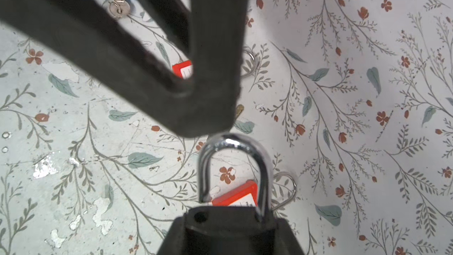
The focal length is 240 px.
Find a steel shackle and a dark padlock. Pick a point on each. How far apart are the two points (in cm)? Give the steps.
Steel shackle: at (261, 158), depth: about 9.1 cm
Dark padlock: at (230, 234), depth: about 8.2 cm
Gap in the image plane: about 2.5 cm
Depth gap = 9.1 - 8.2 = 0.9 cm
Distance = sqrt(gap in the image plane^2 + depth gap^2) = sqrt(2.5^2 + 0.9^2) = 2.7 cm
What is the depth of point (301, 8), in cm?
29.3
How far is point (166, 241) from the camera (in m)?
0.08
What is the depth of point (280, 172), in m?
0.25
